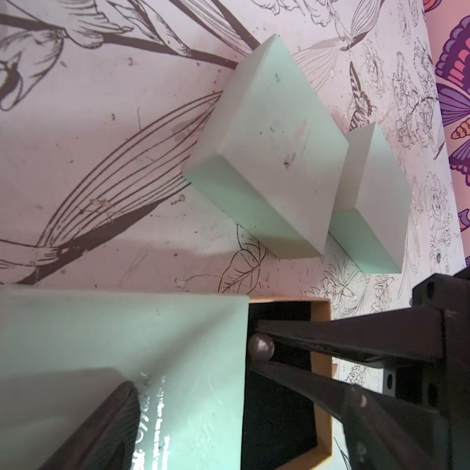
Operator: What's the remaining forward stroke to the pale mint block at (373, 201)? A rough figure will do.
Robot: Around 0.15 m.
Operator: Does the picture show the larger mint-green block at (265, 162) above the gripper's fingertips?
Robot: Yes.
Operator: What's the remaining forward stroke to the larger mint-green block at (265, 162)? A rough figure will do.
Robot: Around 0.09 m.
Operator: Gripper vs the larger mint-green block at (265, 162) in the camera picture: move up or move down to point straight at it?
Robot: Up.
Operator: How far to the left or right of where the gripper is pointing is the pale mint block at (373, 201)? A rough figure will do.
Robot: Right by 0.11 m.
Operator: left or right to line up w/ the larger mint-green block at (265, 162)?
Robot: Right.
